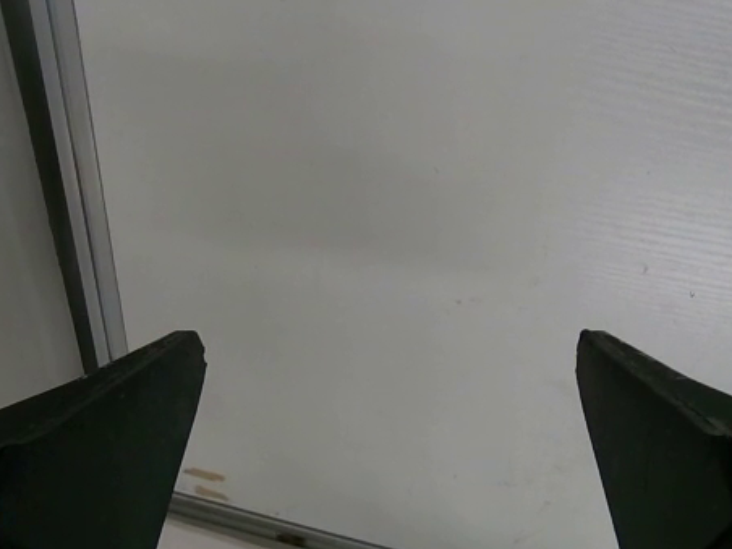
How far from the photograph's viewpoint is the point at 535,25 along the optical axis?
0.247 meters

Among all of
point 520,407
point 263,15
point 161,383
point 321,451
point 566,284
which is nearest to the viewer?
point 161,383

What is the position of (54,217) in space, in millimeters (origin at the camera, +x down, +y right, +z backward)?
(-37, -202, -424)

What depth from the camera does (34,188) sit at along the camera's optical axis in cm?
42.1

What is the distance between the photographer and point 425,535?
0.417 m

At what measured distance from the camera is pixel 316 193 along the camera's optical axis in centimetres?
31.3

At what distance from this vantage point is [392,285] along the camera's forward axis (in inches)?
12.88

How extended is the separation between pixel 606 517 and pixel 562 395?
95mm

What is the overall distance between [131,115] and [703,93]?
26.2 centimetres

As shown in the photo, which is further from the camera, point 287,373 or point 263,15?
point 287,373

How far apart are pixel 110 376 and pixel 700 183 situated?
242 mm

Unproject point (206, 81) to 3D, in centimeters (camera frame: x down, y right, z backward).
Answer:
(-9.0, -7.4, -30.1)

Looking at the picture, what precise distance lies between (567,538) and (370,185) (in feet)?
0.831

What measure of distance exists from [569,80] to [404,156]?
0.261 ft

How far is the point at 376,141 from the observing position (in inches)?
11.46

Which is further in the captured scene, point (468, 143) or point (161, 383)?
point (468, 143)

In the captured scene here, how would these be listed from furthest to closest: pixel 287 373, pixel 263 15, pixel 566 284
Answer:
pixel 287 373 → pixel 566 284 → pixel 263 15

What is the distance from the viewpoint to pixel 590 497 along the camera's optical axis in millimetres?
362

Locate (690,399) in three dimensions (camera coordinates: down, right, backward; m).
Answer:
(0.019, 0.050, -0.094)

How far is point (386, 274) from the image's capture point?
325mm

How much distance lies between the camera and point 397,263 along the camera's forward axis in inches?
12.59

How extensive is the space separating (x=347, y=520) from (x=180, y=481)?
0.125m

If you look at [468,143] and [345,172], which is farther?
[345,172]
